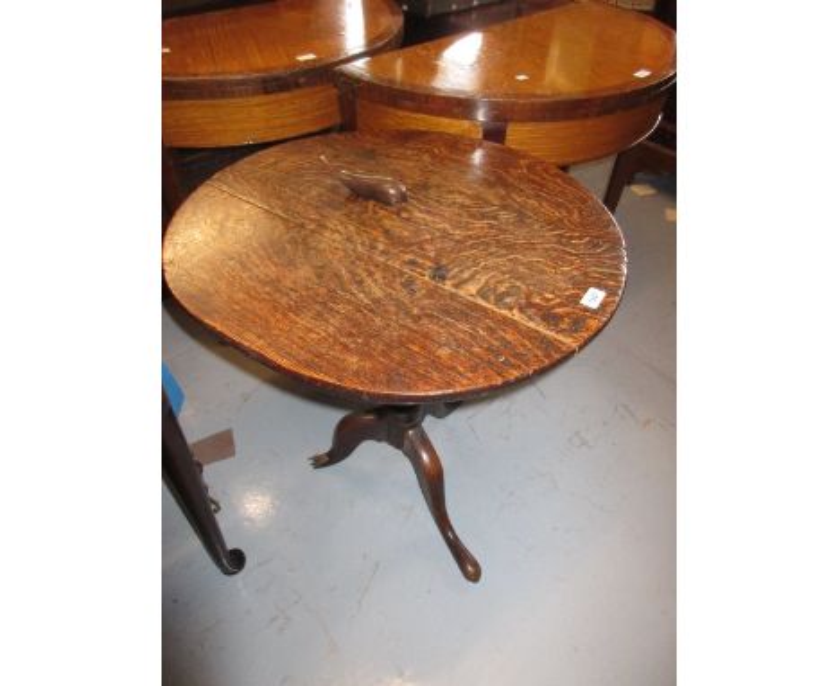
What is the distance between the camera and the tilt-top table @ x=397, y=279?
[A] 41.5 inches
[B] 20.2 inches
A
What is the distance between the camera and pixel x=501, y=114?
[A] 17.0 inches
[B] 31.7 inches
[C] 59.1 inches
C
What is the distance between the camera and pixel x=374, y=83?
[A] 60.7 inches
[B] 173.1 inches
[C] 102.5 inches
A
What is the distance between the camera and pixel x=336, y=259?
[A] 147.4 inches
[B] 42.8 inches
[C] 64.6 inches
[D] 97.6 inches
B
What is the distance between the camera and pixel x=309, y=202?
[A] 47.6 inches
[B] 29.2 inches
A
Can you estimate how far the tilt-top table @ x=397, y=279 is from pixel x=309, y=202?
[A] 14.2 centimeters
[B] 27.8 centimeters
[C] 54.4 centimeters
B
